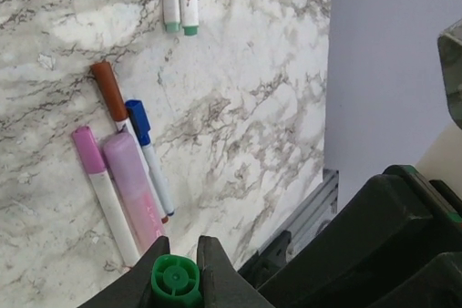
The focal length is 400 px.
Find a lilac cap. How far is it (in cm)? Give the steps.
Pixel: (91, 159)
Edges: (79, 127), (97, 172)
Apparent size = sqrt((97 - 79)^2 + (172 - 127)^2) = 48 px
Actual size ≈ 3.1 cm
Distance from the camera = focal length * actual size / apparent size = 400 * 3.1 / 48 = 25.8 cm
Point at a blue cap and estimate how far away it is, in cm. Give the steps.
Pixel: (134, 107)
Edges: (132, 100), (148, 144)
Apparent size = sqrt((148 - 132)^2 + (144 - 100)^2) = 47 px
Actual size ≈ 3.5 cm
Distance from the camera = focal length * actual size / apparent size = 400 * 3.5 / 47 = 29.8 cm
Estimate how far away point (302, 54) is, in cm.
52.8
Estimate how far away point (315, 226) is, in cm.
69.6
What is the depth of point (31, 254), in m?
0.242
